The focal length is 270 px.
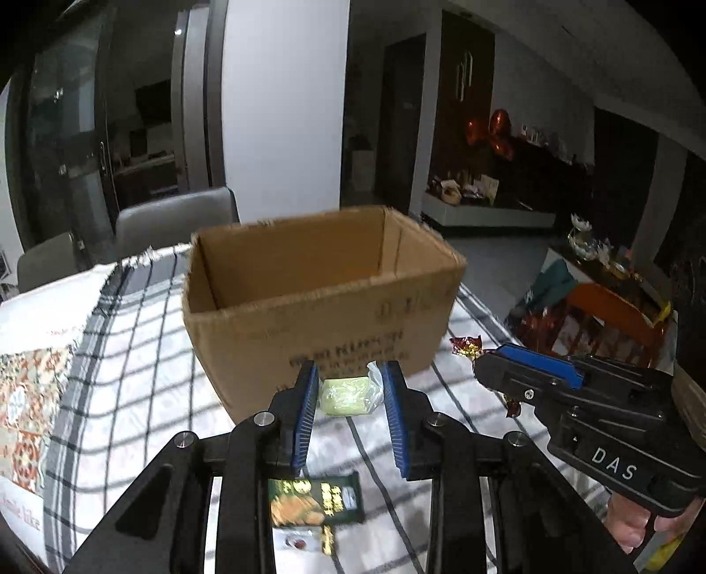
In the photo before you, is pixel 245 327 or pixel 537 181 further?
pixel 537 181

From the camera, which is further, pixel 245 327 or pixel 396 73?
pixel 396 73

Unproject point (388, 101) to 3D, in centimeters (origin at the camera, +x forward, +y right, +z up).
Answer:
(259.4, 46.7, 237.9)

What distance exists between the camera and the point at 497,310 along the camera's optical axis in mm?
1606

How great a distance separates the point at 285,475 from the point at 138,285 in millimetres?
555

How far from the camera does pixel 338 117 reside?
1.133 meters

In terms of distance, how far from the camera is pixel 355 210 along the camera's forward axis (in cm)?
31.1

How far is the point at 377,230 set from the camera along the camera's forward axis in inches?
13.34

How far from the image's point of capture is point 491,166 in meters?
2.244

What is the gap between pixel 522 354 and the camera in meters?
0.139

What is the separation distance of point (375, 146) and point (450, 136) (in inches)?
53.04

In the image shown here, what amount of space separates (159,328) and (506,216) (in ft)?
9.560

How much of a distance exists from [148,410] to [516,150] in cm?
326.1

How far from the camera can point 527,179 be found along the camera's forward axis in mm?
2385

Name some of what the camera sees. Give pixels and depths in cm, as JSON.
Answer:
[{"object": "box", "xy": [321, 305], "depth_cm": 18.2}]

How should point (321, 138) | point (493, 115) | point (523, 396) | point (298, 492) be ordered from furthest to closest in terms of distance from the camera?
point (493, 115) > point (321, 138) > point (298, 492) > point (523, 396)

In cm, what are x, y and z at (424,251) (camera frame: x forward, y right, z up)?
(28.3, 8.0, 5.3)

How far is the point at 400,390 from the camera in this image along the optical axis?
9.7 centimetres
